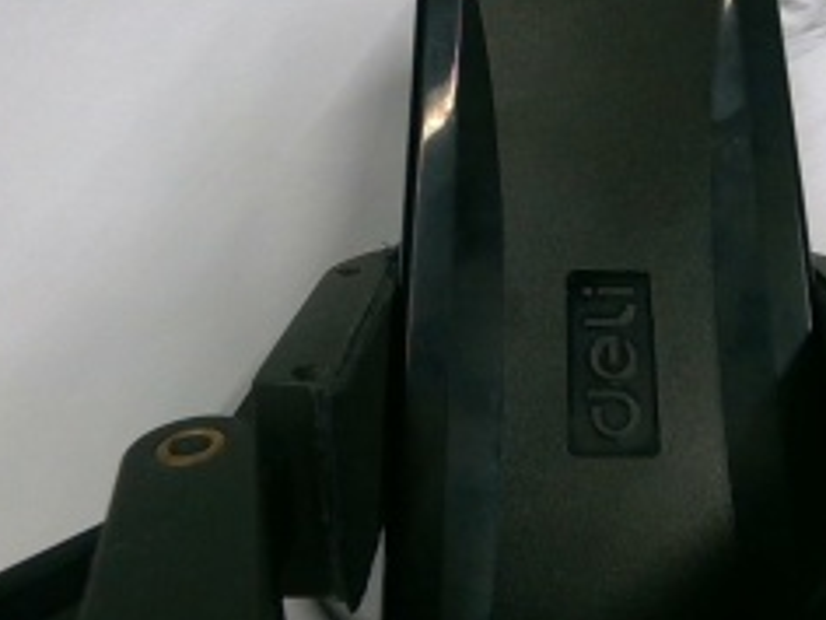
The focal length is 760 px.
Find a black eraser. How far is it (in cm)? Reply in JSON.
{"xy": [607, 313], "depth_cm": 7.9}
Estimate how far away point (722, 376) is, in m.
0.077
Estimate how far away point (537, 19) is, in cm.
9.0
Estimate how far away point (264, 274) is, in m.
0.127
